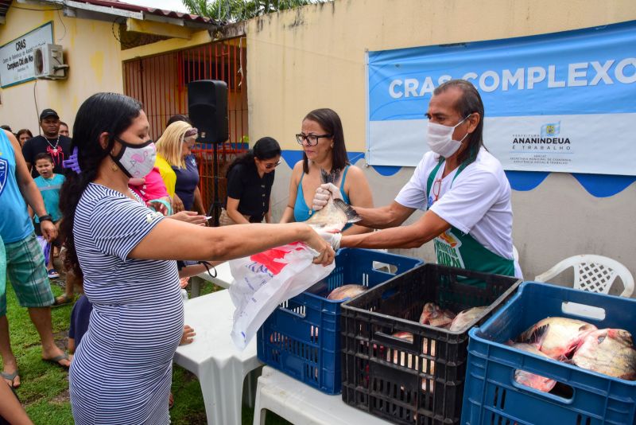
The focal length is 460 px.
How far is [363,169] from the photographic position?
5344 mm

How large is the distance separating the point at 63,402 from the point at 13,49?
1244cm

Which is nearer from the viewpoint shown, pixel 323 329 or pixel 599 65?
pixel 323 329

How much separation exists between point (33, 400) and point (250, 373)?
4.88 ft

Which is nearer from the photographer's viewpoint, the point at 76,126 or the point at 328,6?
the point at 76,126

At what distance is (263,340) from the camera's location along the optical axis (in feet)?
5.88

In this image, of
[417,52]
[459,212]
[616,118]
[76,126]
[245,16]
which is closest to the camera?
[76,126]

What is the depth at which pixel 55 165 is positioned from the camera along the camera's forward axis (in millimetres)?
5398

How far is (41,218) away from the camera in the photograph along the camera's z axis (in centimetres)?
314

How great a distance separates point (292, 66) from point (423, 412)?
215 inches

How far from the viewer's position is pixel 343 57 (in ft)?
18.0

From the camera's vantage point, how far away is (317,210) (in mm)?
2098

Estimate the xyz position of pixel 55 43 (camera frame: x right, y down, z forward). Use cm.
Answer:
(-590, -379, 1023)

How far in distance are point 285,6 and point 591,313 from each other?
48.5ft

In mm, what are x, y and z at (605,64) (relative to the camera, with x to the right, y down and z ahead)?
(2266, -1169, 3596)

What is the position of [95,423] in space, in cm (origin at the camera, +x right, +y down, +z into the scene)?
(-76, 72, 156)

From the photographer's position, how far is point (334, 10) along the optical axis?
5527 millimetres

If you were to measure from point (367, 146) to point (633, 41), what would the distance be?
2.64m

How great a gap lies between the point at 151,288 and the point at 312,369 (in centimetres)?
62

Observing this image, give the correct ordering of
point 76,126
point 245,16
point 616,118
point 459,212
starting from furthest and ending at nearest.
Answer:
point 245,16, point 616,118, point 459,212, point 76,126

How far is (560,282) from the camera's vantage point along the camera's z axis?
4.07 meters

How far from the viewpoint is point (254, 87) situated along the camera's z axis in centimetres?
667

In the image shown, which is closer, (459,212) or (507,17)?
(459,212)
